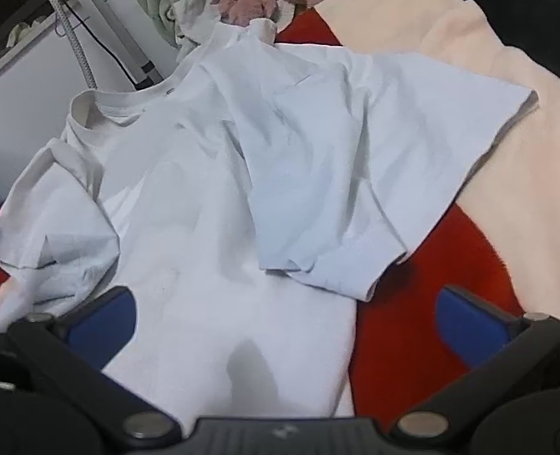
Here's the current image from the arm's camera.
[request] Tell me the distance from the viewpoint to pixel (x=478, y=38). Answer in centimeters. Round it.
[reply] 30 centimeters.
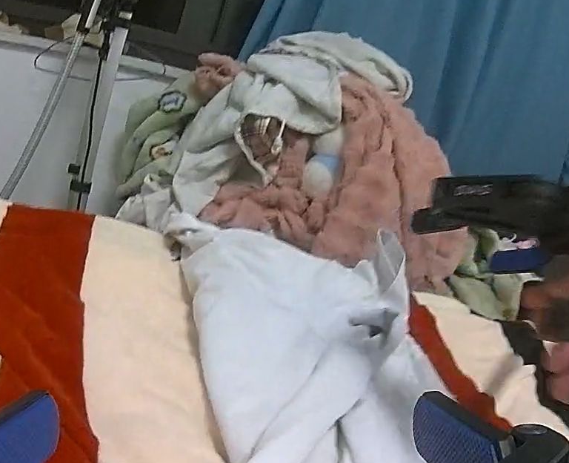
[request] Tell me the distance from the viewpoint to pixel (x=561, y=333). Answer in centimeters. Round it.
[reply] 28 centimeters.
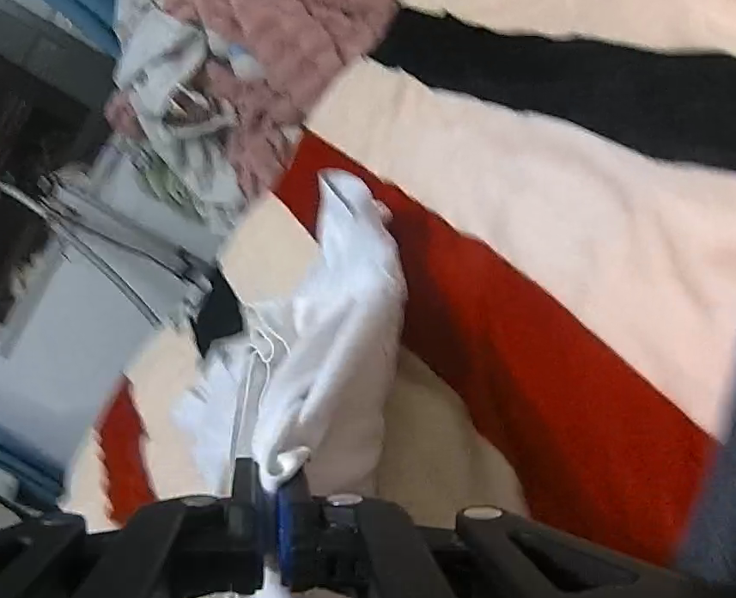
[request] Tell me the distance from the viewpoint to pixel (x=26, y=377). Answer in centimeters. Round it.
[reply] 185 centimeters.
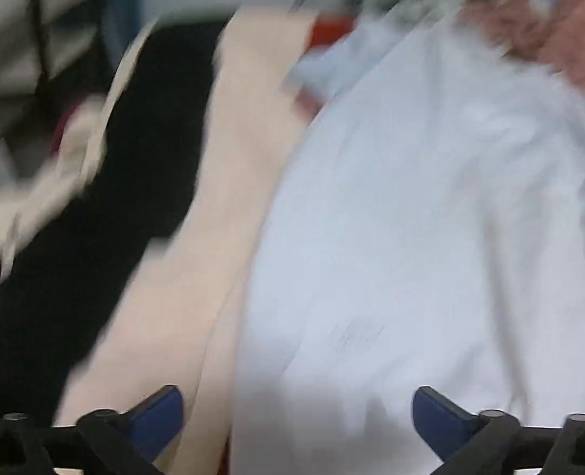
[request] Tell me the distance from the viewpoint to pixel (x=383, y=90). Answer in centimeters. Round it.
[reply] 32 centimeters.
